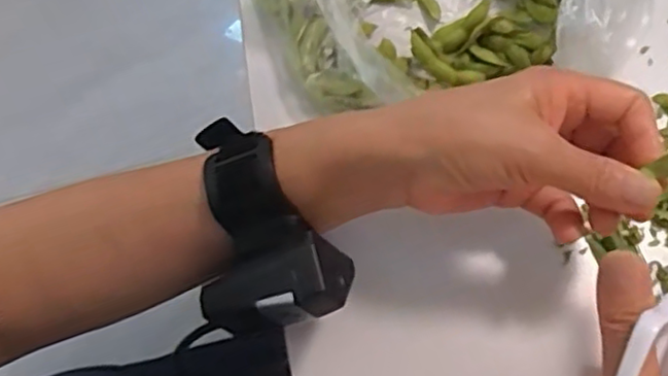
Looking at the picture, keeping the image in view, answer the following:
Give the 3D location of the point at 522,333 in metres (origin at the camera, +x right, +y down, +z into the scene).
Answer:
(0.098, 0.074, 0.352)

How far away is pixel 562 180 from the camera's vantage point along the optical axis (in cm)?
29.4

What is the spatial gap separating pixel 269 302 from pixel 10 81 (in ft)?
3.832

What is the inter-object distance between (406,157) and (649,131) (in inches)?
4.57

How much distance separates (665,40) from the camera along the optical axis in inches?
16.65

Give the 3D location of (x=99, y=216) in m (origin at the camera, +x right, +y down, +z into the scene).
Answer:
(-0.112, 0.013, 0.339)

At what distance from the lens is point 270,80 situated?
0.419 m

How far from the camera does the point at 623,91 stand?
0.309 meters

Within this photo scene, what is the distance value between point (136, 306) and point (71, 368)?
0.770 ft

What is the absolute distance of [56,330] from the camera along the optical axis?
0.370 m

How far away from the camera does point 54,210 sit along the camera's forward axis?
34.6 centimetres

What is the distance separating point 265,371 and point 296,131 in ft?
0.881

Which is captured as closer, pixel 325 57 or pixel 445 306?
pixel 445 306

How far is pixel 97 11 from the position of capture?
51.60 inches

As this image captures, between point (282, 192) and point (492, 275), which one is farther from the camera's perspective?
point (492, 275)

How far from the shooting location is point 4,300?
1.131 ft

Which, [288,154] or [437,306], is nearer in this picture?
[288,154]

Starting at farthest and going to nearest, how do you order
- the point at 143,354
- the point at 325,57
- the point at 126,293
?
1. the point at 143,354
2. the point at 325,57
3. the point at 126,293

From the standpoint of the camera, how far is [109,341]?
57.5cm

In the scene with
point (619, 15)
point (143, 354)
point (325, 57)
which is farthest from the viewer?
point (143, 354)

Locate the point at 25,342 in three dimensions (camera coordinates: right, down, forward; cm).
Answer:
(-15.8, 7.8, 37.0)

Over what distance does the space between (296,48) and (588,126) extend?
174 millimetres

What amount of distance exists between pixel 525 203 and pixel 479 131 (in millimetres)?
71
